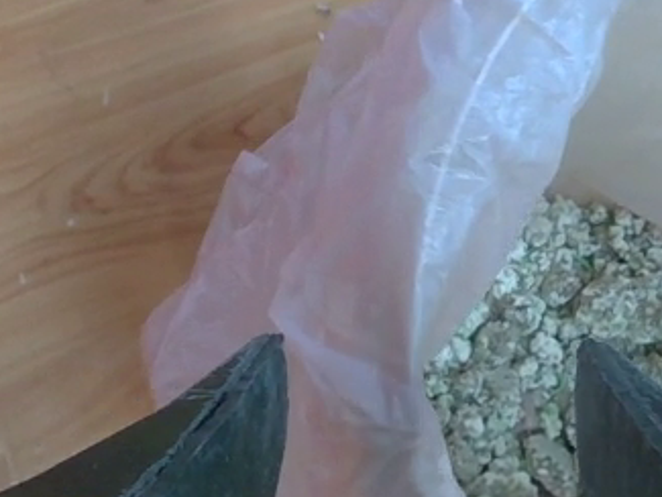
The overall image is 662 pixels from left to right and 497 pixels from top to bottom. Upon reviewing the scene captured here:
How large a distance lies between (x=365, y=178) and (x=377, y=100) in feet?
0.055

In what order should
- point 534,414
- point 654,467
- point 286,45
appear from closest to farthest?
1. point 654,467
2. point 534,414
3. point 286,45

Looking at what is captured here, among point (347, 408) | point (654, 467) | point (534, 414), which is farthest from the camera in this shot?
point (534, 414)

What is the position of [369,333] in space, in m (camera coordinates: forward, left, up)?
(0.153, -0.007, -0.015)

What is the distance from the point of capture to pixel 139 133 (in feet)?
1.279

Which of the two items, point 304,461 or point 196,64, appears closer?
point 304,461

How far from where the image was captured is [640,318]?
0.372 meters

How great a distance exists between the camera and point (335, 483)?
0.156 metres

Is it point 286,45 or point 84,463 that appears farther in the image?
point 286,45

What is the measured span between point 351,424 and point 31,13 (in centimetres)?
29.5

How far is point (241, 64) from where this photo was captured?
40.6 centimetres

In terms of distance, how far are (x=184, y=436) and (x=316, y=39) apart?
0.339 meters

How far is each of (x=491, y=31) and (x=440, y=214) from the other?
36 mm

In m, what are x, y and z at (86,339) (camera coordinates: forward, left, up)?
(0.375, 0.098, -0.037)

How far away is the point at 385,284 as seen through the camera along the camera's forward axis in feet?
0.500

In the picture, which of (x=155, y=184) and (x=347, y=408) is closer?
(x=347, y=408)

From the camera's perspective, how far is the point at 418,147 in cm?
15.3

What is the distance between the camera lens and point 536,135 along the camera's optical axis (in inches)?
6.40

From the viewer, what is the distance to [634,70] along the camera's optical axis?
11.29 inches

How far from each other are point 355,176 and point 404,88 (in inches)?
0.72

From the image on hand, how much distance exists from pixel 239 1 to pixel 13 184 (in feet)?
0.418

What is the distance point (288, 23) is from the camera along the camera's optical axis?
414 millimetres

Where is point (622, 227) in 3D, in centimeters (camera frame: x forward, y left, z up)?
(39.7, -13.6, 1.0)
